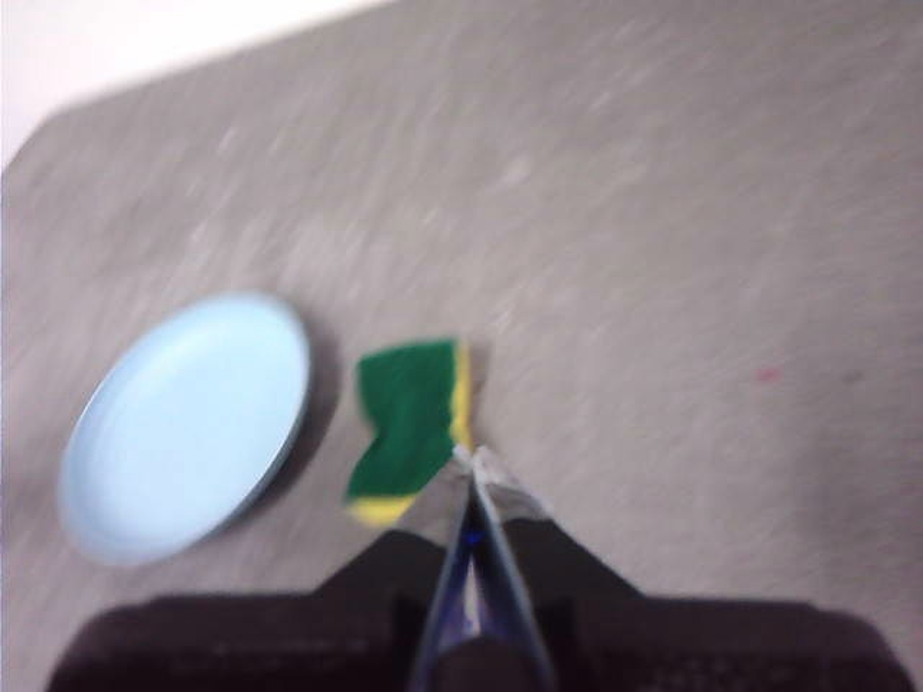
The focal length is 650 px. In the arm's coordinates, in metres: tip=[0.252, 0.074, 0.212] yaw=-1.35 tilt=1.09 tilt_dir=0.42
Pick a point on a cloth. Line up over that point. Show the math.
Cloth: pixel (411, 426)
Going straight down, the gripper lands at: (628, 682)
Error right in the picture ≈ -0.094 m
Error up in the picture ≈ 0.126 m
Picture right, in the arm's axes = (cos(yaw), sin(yaw)) = (cos(-1.35), sin(-1.35)) = (0.219, -0.976)
Picture up, in the arm's axes = (-sin(yaw), cos(yaw)) = (0.976, 0.219)
Move = error right × picture right + error up × picture up = -0.094 × (0.219, -0.976) + 0.126 × (0.976, 0.219) = (0.102, 0.119) m
New position = tip + move = (0.252, 0.074) + (0.102, 0.119) = (0.354, 0.193) m
Length of the move = √(0.102² + 0.119²) = 0.157 m
Lined up already (within 0.02 m)? 0.157 ≥ 0.02, so no
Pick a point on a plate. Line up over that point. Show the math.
Plate: pixel (185, 423)
Going straight down, the gripper lands at: (628, 682)
Error right in the picture ≈ -0.288 m
Error up in the picture ≈ 0.184 m
Picture right, in the arm's axes = (cos(yaw), sin(yaw)) = (cos(-1.35), sin(-1.35)) = (0.219, -0.976)
Picture up, in the arm's axes = (-sin(yaw), cos(yaw)) = (0.976, 0.219)
Move = error right × picture right + error up × picture up = -0.288 × (0.219, -0.976) + 0.184 × (0.976, 0.219) = (0.117, 0.321) m
New position = tip + move = (0.252, 0.074) + (0.117, 0.321) = (0.369, 0.395) m
Length of the move = √(0.117² + 0.321²) = 0.342 m
Lined up already (within 0.02 m)? 0.342 ≥ 0.02, so no
